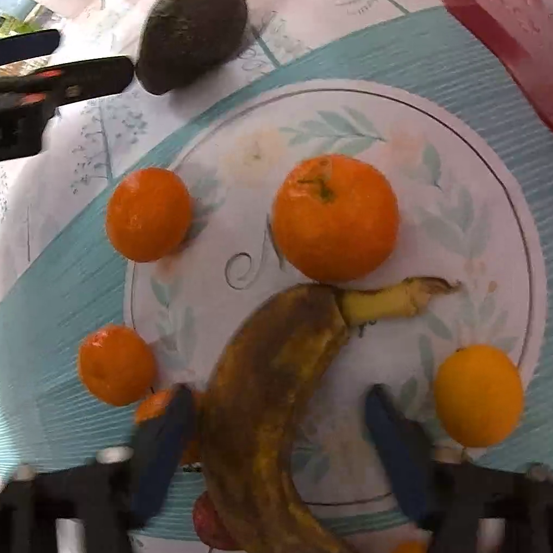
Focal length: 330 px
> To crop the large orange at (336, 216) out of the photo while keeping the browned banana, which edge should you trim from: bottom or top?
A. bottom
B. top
B
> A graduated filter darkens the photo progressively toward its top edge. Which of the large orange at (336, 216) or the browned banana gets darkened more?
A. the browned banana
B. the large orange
B
